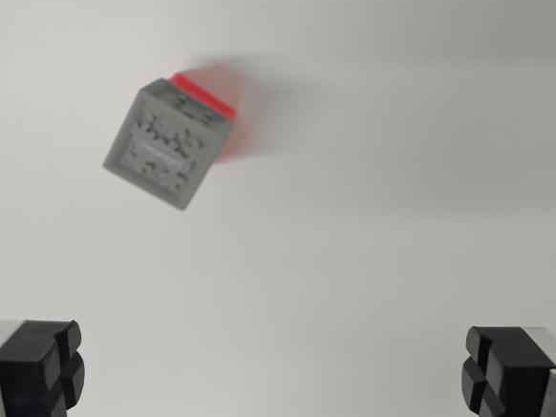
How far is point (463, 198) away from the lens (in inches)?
15.95

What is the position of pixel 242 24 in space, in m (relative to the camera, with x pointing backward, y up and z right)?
(-0.360, 0.136, -0.026)

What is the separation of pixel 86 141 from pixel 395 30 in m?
0.257

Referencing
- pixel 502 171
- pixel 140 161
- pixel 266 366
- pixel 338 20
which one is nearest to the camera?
pixel 140 161

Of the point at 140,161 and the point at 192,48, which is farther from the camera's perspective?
the point at 192,48

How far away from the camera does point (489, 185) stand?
0.401 metres

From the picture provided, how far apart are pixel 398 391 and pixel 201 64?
35.9cm

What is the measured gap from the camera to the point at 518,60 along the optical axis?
365mm

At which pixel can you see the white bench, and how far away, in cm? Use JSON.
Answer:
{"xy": [399, 169], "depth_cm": 39.7}

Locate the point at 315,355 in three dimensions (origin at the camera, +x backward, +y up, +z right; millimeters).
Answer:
(-467, -142, 36)

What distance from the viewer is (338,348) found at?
0.464 m

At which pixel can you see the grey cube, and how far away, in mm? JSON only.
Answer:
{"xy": [168, 143], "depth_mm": 288}

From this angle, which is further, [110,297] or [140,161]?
[110,297]

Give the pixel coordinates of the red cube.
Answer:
(203, 94)

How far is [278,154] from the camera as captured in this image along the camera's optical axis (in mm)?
395

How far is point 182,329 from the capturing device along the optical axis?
1.509ft

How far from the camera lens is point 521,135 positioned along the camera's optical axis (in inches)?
15.17

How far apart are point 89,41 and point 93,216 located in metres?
0.143

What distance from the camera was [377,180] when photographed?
402 mm

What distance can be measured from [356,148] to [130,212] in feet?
0.653
